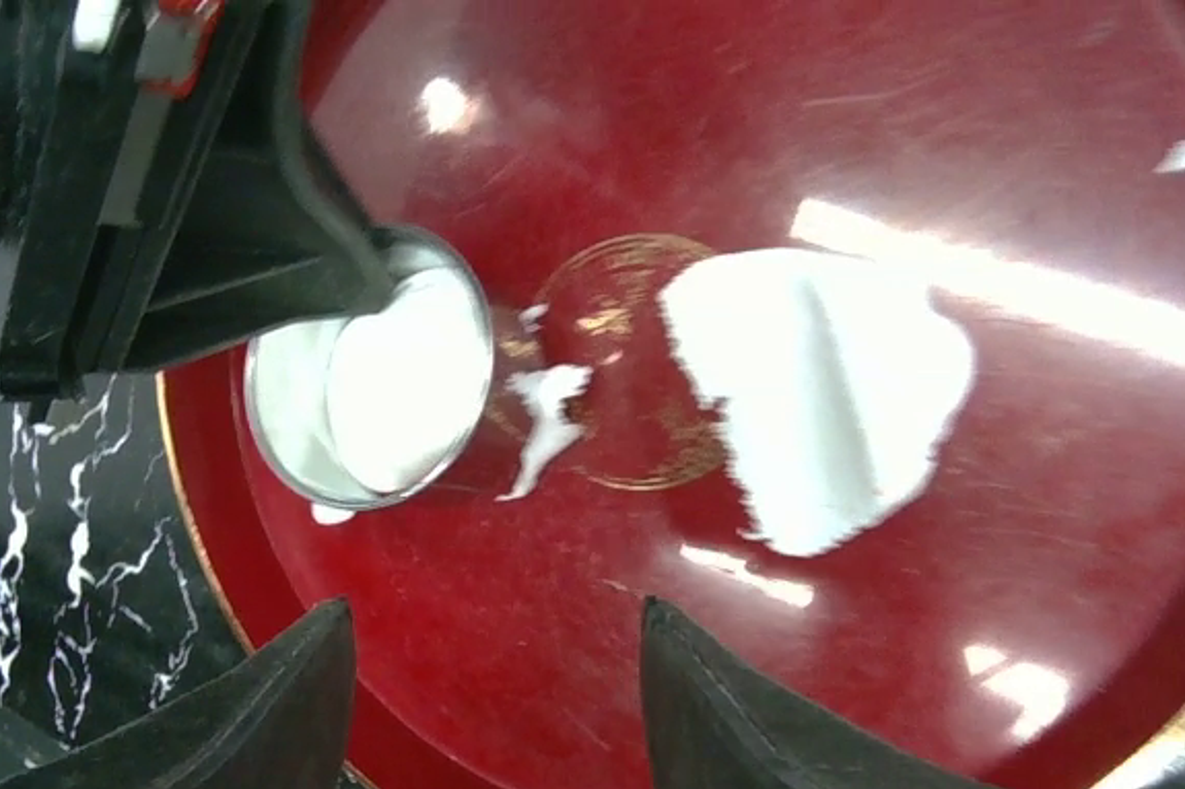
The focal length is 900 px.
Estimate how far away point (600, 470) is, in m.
0.258
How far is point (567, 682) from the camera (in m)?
0.273
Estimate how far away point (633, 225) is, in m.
0.244
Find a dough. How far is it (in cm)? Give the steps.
Position in the image: (817, 400)
Endpoints: (775, 247), (895, 509)
Apparent size = sqrt((895 - 775)**2 + (509 - 247)**2) = 288 px
Physical size ~ 7.3 cm
Distance = focal length * physical size / apparent size = 900 * 7.3 / 288 = 22.8 cm
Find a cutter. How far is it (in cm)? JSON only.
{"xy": [374, 392], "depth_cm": 24.1}
